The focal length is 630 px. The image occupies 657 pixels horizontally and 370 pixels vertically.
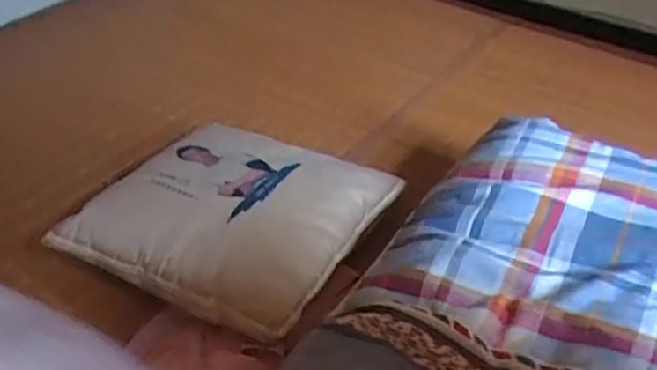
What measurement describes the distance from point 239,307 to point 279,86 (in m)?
0.652

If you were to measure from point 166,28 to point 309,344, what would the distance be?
0.965m

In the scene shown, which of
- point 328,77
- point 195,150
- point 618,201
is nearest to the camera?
point 618,201

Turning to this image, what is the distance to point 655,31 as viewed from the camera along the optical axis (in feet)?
6.209

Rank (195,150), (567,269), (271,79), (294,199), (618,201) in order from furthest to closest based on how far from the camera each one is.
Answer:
(271,79) → (195,150) → (294,199) → (618,201) → (567,269)

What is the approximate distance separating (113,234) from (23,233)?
0.977ft

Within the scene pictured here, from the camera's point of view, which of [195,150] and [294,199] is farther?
[195,150]

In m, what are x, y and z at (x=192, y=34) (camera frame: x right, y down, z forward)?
(-0.295, -0.326, 1.371)

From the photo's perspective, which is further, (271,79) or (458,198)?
(271,79)

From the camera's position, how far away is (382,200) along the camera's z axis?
883 mm

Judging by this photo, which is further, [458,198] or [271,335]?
[458,198]

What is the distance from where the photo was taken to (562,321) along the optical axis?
595 millimetres

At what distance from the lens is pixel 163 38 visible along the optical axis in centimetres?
137.3

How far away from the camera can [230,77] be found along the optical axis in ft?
4.507

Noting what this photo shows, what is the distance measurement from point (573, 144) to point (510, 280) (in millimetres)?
253

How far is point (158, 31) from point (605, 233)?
1.045 metres

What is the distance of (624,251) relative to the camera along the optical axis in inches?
25.63

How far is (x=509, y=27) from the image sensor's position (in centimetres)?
126.1

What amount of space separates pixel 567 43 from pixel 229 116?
0.722m

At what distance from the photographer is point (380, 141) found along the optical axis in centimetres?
113.3

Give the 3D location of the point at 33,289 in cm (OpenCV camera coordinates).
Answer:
(-38.0, 13.5, 81.6)

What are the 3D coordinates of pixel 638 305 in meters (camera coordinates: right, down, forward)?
(0.294, 0.114, 0.599)

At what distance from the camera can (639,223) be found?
2.280 ft
